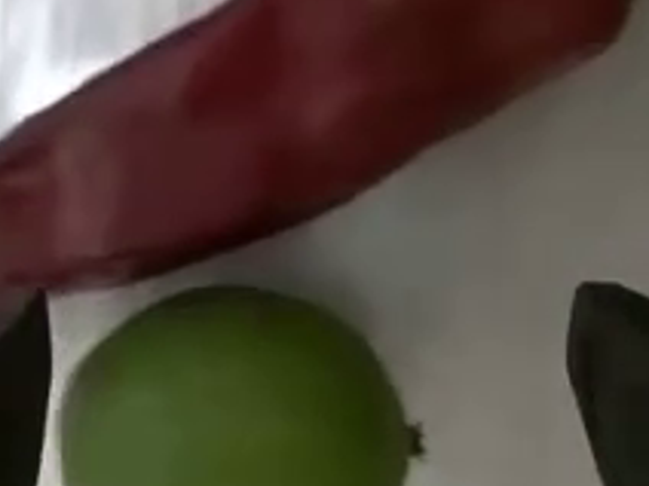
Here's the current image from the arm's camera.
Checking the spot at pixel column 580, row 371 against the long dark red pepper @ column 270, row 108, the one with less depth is the spot at pixel column 580, row 371.
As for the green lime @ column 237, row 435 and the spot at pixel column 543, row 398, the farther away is the spot at pixel column 543, row 398.
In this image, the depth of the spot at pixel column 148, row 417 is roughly 5.6 inches.
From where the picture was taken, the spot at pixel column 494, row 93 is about 5.9 inches away.
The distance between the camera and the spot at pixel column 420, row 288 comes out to 7.0 inches.
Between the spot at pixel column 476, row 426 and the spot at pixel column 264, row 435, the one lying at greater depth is the spot at pixel column 476, row 426.
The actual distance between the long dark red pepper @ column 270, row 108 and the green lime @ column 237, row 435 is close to 1.8 inches.
